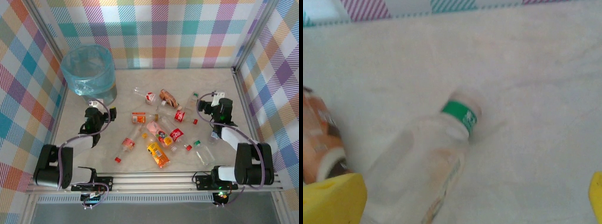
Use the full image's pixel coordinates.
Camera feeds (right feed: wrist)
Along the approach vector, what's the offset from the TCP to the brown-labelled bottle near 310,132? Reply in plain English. Approx. 11.9 cm.
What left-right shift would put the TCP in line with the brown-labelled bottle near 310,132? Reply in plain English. 16.2 cm left to line up with the brown-labelled bottle near 310,132.
